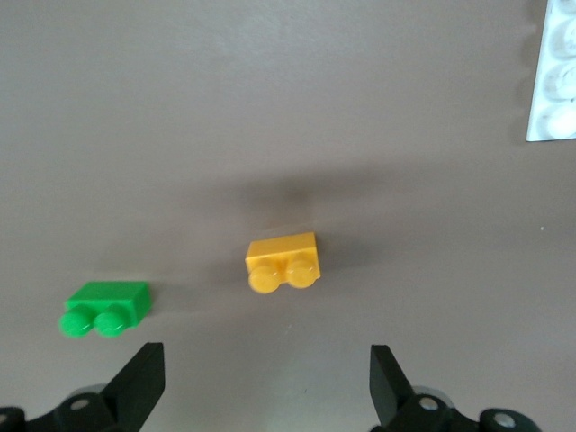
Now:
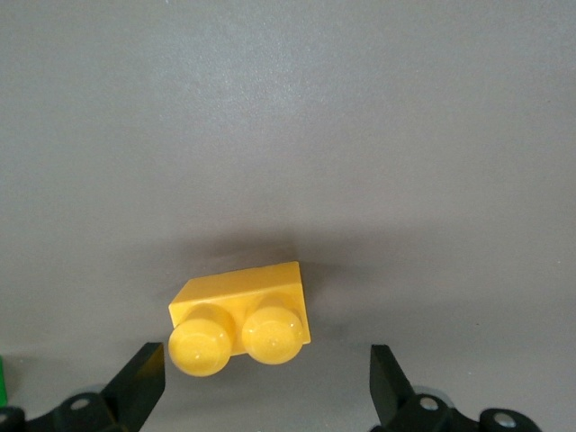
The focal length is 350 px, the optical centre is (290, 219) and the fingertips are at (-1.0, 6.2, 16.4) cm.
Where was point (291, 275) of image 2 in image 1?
[310, 242]
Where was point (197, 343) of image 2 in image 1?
[262, 278]
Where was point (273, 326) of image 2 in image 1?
[301, 270]
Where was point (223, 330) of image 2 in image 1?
[275, 271]
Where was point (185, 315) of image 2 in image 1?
[255, 264]
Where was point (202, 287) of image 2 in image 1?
[261, 248]
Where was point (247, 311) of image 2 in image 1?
[287, 261]
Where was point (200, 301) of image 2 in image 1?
[262, 256]
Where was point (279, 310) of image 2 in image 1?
[304, 262]
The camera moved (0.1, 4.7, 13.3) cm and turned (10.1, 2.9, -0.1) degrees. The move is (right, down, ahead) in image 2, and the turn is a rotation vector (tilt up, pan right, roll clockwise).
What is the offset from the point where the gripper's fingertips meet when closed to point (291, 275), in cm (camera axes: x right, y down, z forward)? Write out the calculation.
Match in image 1: (310, 242)
Lens distortion: small
Corrected for the turn = (310, 242) rotated by (-10.1, -2.9, 0.1) degrees = (292, 305)
Disparity in y = 305 − 275 = 30 px
Pixels from centre = 305 − 219 = 86 px
Depth = (focal length × move down − pixels from centre × move ahead) ÷ disparity = (350 × 4.7 − 86 × 13.3) ÷ 30 = (1645 − 1143.8) ÷ 30 = 501.2 ÷ 30 = 16.7 cm
Right of the camera = (x − centre x) × depth ÷ focal length = (291 − 290) × 16.7 ÷ 350 = 0.0 cm
Down from the camera = (y − centre y) × depth ÷ focal length = (275 − 219) × 16.7 ÷ 350 = 2.7 cm
From the fingertips = (right, down, depth) − fingertips = (0.0, 2.7, 16.7) − (-1.0, 6.2, 16.4) = (1.0, -3.5, 0.3) cm
Between the fingers? no
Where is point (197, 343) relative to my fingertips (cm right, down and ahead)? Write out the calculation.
Match in image 1: (262, 278)
Lens distortion: small
Corrected for the turn = (262, 278) rotated by (-10.1, -2.9, 0.1) degrees = (242, 345)
Disparity in x = 242 − 197 = 45 px
Pixels from centre = 242 − 290 = -48 px
Depth = (focal length × move right − pixels from centre × move ahead) ÷ disparity = (350 × 0.1 − (-48) × 13.3) ÷ 45 = (35 − (-638.4)) ÷ 45 = 673.4 ÷ 45 = 15.0 cm
Right of the camera = (x − centre x) × depth ÷ focal length = (197 − 290) × 15.0 ÷ 350 = -4.0 cm
Down from the camera = (y − centre y) × depth ÷ focal length = (343 − 219) × 15.0 ÷ 350 = 5.3 cm
From the fingertips = (right, down, depth) − fingertips = (-4.0, 5.3, 15.0) − (-1.0, 6.2, 16.4) = (-3.0, -0.9, -1.4) cm
Between the fingers? maybe
